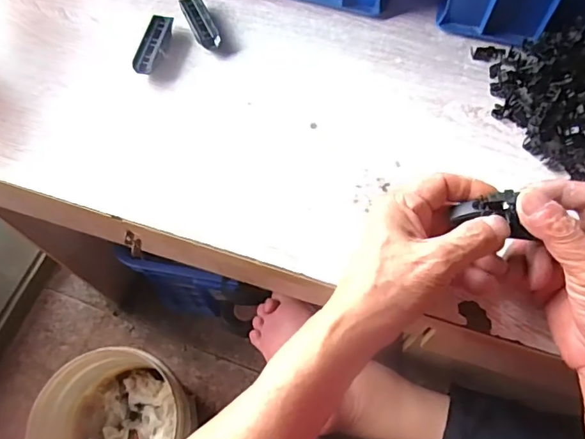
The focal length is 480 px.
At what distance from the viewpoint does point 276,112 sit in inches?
17.60

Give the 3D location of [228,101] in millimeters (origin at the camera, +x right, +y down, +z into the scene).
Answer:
(-61, -111, 455)

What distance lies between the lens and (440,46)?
47.2 centimetres

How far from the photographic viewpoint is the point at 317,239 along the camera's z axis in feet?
1.285

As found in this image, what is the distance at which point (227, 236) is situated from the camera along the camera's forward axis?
39.5 cm

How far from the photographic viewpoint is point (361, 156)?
42.0 cm

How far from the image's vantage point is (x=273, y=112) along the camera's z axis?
447 mm

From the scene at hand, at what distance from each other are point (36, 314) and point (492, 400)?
1.052 metres

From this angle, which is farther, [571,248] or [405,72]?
[405,72]

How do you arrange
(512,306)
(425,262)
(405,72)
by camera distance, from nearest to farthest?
(425,262) < (512,306) < (405,72)

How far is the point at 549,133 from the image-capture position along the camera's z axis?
1.344ft

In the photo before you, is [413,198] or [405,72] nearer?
[413,198]

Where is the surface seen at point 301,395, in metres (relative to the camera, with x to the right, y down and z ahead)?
(0.005, 0.108, 0.293)

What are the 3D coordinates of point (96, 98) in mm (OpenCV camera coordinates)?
(-189, -117, 460)

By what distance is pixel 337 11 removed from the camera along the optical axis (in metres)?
0.492

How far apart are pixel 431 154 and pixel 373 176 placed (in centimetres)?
5.5

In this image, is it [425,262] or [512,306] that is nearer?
[425,262]

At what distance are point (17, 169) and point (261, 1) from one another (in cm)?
29.1

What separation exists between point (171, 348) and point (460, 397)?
767mm

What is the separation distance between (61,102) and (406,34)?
0.342m

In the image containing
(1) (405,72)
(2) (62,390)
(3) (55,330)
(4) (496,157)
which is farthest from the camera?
(3) (55,330)

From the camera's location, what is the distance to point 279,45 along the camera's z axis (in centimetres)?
47.8

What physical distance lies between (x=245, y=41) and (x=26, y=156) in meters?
0.234
